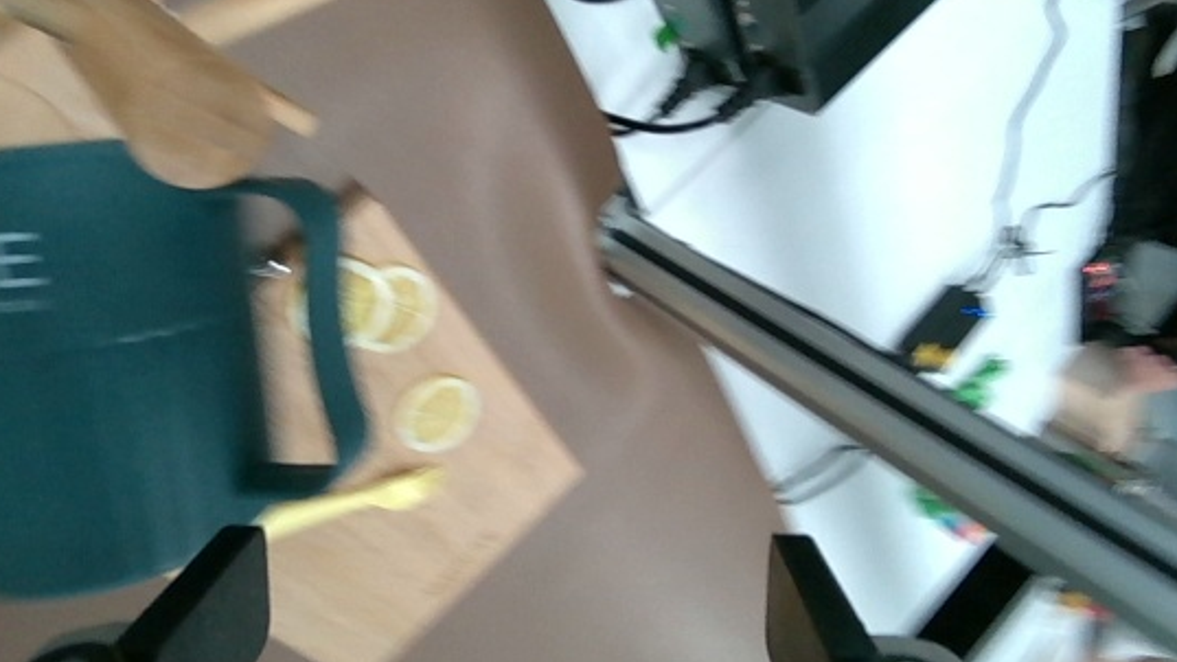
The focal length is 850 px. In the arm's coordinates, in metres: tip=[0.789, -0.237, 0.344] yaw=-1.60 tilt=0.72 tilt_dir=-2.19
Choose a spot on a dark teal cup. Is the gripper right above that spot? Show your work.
Dark teal cup: pixel (71, 288)
Going straight down, the gripper lands at: (133, 138)
Offset right in the picture ≈ -0.056 m
Offset up in the picture ≈ 0.054 m (measured in the arm's xy plane; from this camera angle, the point appears below the landing spot)
Picture right, in the arm's axes = (cos(yaw), sin(yaw)) = (cos(-1.60), sin(-1.60)) = (-0.029, -1.000)
Picture up, in the arm's axes = (-sin(yaw), cos(yaw)) = (1.000, -0.029)
Move = offset right * picture right + offset up * picture up = -0.056 * (-0.029, -1.000) + 0.054 * (1.000, -0.029) = (0.056, 0.054) m
Goal = tip + move = (0.789, -0.237) + (0.056, 0.054) = (0.845, -0.183) m
Length of the move = sqrt(0.056^2 + 0.054^2) = 0.078 m
Lined up (within 0.02 m)? 0.078 >= 0.02, so no
